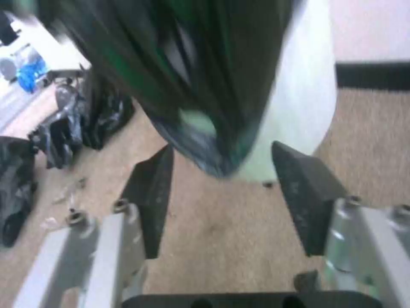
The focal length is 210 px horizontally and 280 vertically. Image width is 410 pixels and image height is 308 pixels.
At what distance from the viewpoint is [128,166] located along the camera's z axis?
27.13 inches

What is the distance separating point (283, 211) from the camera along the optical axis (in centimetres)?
41.6

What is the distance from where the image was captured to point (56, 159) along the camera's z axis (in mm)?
766

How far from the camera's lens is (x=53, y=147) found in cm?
76.4

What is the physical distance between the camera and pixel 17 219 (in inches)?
29.06
